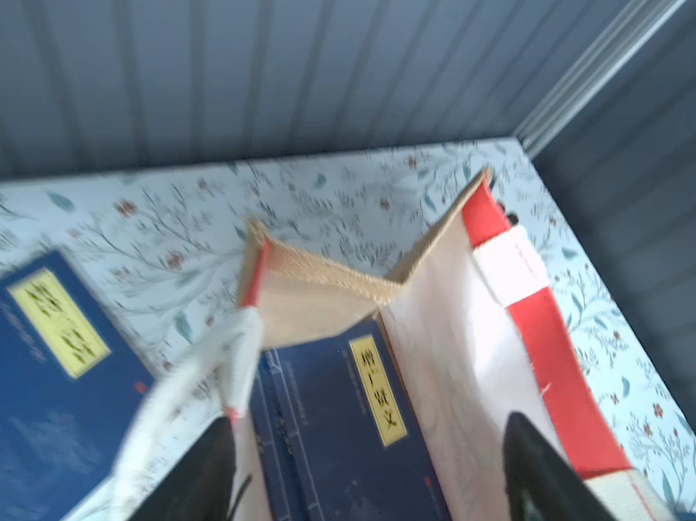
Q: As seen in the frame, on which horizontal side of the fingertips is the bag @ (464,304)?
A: Right
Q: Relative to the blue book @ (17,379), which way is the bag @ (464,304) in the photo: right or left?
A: Right
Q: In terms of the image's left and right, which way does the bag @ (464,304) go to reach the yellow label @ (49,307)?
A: Left
